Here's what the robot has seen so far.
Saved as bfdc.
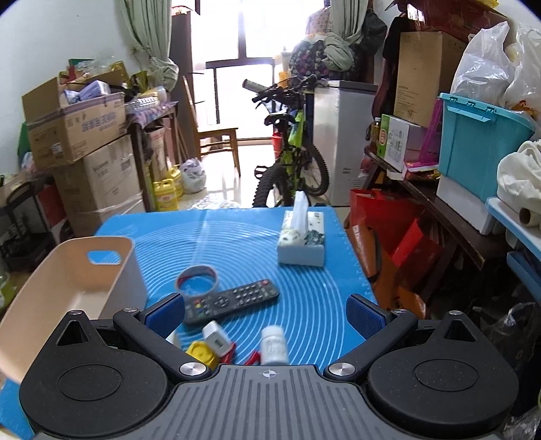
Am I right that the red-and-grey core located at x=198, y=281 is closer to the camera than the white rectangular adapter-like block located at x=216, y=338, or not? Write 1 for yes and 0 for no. 0
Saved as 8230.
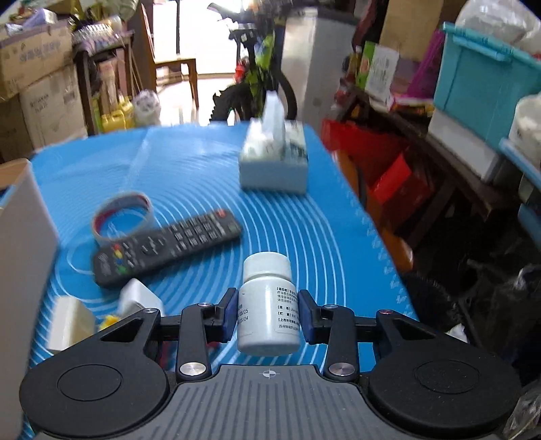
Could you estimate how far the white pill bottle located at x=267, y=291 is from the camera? About 0.12 m.
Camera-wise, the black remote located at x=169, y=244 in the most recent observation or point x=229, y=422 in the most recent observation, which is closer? Point x=229, y=422 in the most recent observation.
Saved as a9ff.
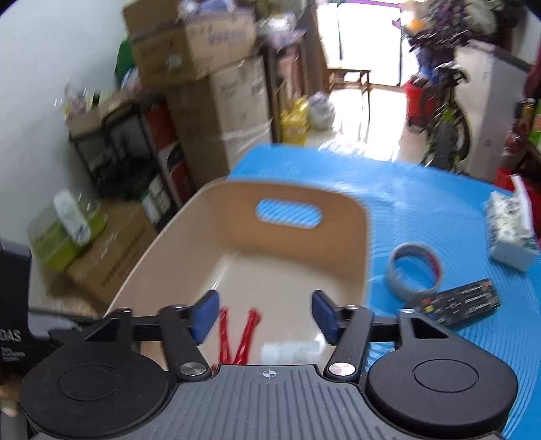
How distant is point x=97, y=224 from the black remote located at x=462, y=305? About 1.04 m.
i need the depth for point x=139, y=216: About 0.90 m.
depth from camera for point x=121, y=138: About 0.95 m.
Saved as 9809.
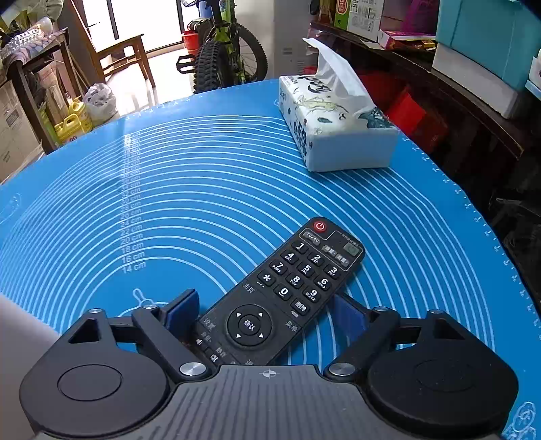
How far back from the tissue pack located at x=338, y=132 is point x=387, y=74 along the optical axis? About 0.54 m.
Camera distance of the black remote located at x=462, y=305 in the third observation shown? About 0.24 m.
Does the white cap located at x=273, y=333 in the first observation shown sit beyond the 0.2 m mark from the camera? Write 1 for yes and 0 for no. 1
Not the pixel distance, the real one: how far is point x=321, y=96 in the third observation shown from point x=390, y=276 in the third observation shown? About 1.70 m.
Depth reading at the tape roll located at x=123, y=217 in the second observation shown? About 0.28 m.
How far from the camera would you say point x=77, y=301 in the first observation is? About 0.39 m.
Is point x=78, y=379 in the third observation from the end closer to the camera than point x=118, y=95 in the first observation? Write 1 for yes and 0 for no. 1
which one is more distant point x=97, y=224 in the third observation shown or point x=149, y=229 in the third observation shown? Point x=149, y=229 in the third observation shown.
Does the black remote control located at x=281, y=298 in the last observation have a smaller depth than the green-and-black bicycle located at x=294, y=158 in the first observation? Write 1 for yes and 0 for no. 1
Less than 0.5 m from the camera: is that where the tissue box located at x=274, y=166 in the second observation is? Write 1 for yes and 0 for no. 1
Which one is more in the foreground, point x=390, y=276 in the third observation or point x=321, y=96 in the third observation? Point x=390, y=276 in the third observation.
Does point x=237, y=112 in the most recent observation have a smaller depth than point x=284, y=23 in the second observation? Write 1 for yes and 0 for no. 1
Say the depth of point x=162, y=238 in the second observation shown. About 0.24 m.
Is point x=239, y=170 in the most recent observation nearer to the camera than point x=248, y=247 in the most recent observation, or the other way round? Point x=248, y=247 in the most recent observation.
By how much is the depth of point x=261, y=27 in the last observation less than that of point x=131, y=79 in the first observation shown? 0.46 m.
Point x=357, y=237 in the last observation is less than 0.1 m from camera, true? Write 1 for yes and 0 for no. 0
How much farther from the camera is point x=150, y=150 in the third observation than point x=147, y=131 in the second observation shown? 0.48 m.
